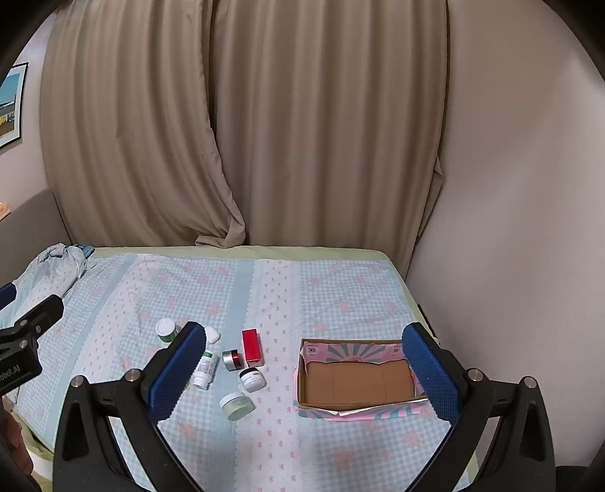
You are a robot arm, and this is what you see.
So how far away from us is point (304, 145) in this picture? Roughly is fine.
775 mm

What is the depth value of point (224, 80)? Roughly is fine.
581 mm

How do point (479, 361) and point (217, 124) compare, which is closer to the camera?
point (479, 361)

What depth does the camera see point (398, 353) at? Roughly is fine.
564 mm

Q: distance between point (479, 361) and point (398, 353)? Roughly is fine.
359 mm

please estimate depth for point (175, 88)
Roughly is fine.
575 mm

